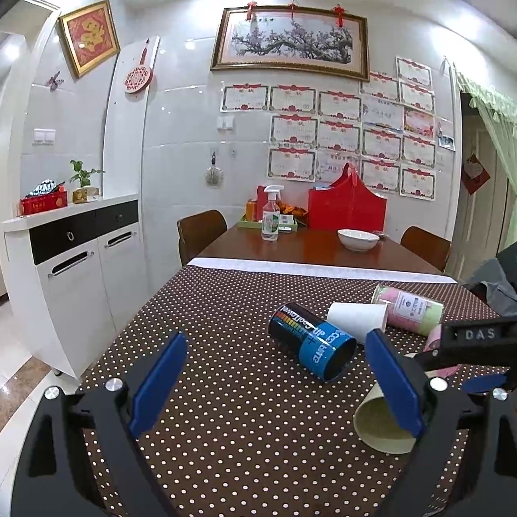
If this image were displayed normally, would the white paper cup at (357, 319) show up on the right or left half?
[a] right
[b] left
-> a
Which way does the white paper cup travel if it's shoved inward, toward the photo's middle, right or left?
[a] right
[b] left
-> b
